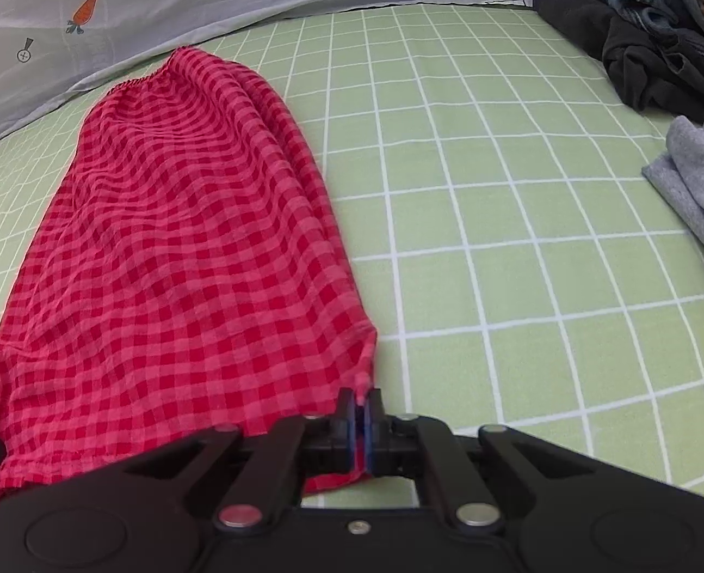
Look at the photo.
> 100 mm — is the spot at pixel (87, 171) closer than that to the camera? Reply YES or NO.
NO
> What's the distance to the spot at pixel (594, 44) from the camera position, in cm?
29.2 cm
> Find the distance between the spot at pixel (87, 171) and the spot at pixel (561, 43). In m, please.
0.474 m
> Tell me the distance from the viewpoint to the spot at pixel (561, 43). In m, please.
0.331 m
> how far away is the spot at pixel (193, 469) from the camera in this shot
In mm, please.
67 mm
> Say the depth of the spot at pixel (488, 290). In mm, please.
188 mm
